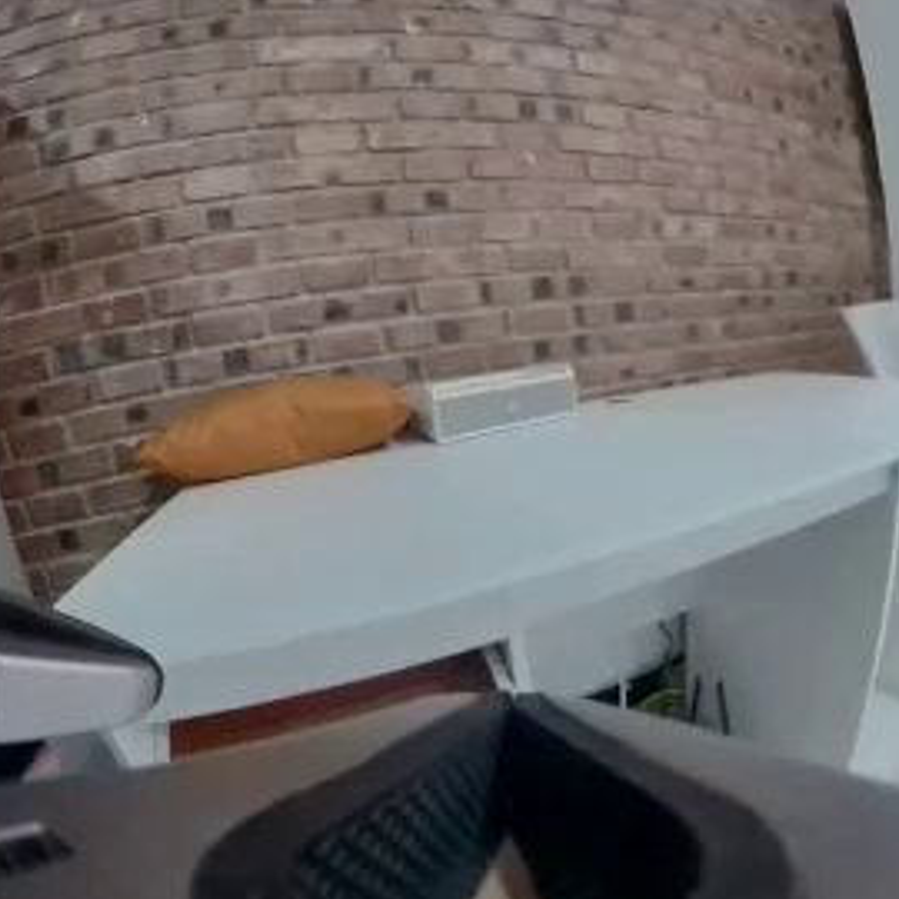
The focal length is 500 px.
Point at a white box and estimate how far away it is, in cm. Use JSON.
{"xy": [451, 411], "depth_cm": 70.9}
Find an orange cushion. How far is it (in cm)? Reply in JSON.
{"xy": [294, 421], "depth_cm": 64.0}
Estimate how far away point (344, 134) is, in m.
0.738
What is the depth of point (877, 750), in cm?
75.9
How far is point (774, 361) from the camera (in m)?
1.180
